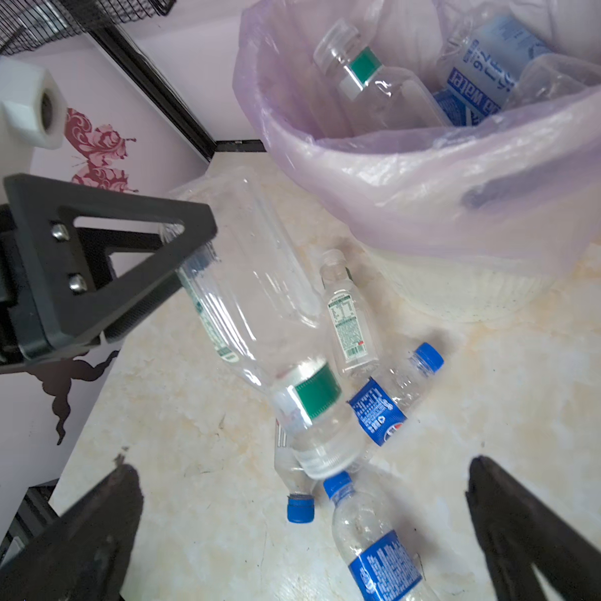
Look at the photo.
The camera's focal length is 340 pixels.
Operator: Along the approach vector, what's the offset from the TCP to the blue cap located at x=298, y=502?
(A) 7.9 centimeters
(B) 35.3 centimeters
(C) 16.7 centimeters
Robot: (C)
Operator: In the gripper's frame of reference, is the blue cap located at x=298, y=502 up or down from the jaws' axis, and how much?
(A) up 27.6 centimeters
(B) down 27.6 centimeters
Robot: (B)
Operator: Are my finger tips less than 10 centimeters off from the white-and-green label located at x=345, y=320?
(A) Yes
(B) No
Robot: (B)
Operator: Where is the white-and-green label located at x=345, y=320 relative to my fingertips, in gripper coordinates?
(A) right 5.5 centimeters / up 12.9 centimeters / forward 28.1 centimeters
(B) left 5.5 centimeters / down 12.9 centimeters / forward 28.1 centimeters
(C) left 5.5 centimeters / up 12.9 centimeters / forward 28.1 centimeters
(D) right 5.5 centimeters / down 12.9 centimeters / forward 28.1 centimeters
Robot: (D)
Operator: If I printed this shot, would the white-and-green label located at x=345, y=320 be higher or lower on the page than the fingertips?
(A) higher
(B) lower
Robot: (A)
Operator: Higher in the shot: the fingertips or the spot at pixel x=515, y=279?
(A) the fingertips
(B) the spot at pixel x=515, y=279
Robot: (B)
